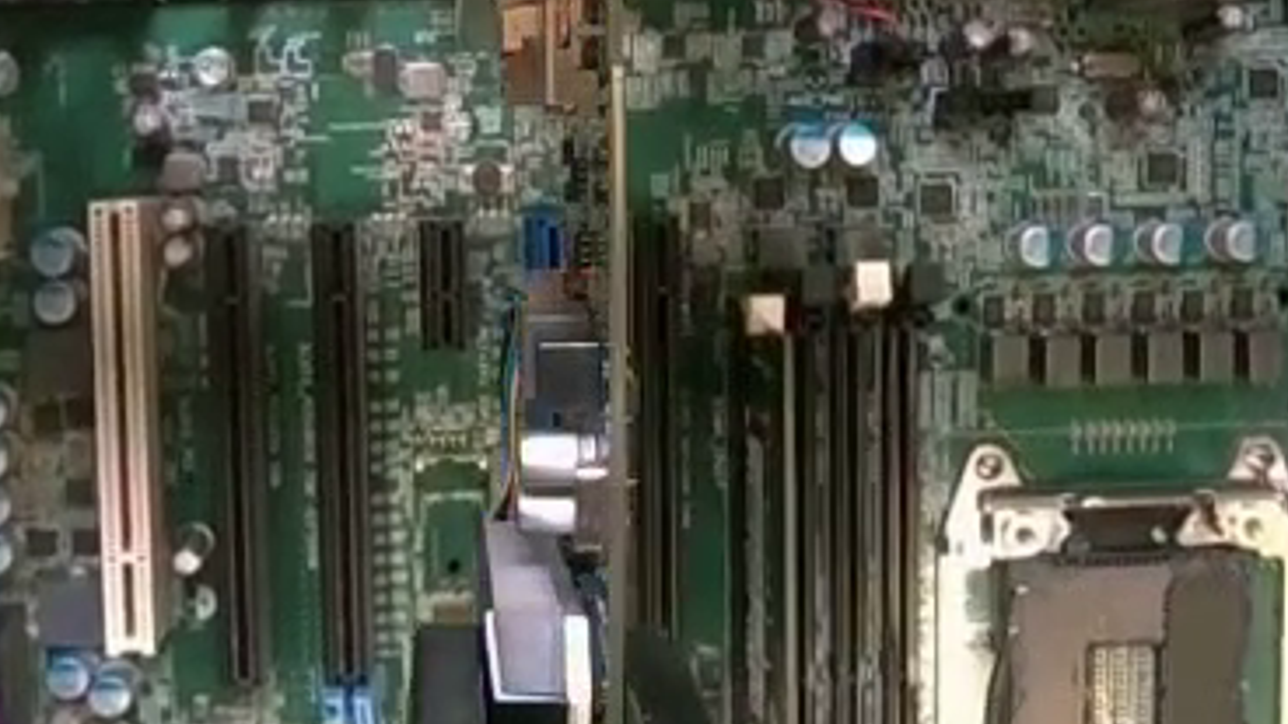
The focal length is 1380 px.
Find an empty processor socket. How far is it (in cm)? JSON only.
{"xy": [1125, 666], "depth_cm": 27.6}
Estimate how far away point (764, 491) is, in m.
0.271
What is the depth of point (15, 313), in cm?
26.9
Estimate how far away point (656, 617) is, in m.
0.273
